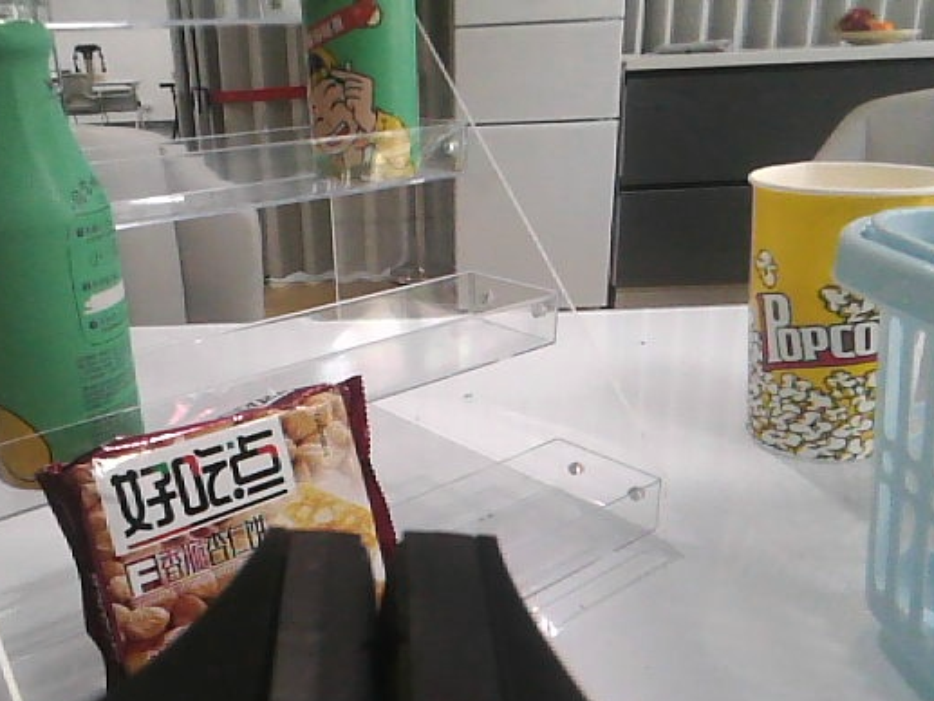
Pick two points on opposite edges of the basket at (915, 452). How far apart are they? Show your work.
True size ≈ 19.8 cm
Edges: (896, 210), (896, 667)
Size in the image = 667 − 210 = 457 px
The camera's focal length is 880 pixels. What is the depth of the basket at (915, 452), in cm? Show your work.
Distance from the camera = focal length × true size ÷ size in the image = 880 × 19.8 ÷ 457 = 38.1 cm
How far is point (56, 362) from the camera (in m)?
0.351
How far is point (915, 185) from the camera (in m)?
0.558
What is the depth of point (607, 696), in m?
0.385
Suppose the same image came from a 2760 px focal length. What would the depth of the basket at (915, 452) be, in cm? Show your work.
Distance from the camera = focal length × true size ÷ size in the image = 2760 × 19.8 ÷ 457 = 119.6 cm
